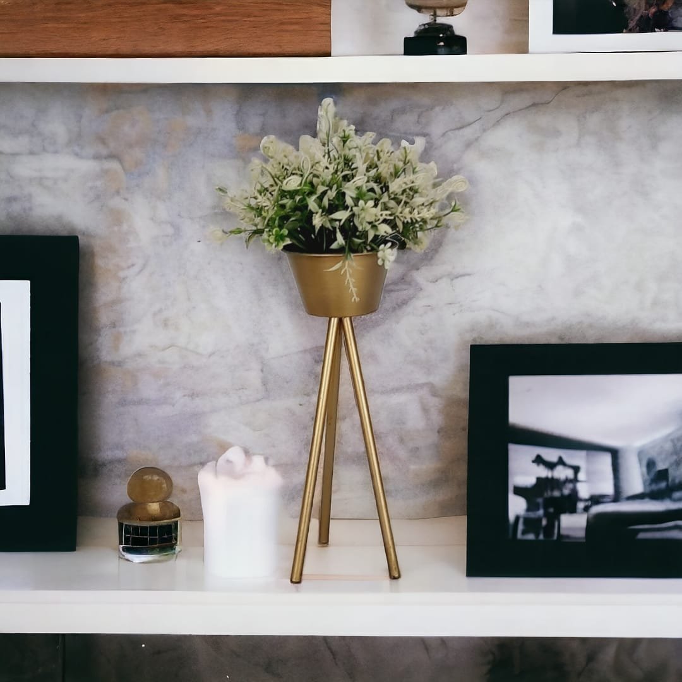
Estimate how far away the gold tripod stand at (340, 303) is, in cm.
175.2
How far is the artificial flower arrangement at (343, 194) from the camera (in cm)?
171.8
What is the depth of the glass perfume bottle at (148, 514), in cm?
181.1
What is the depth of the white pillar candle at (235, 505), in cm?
176.5
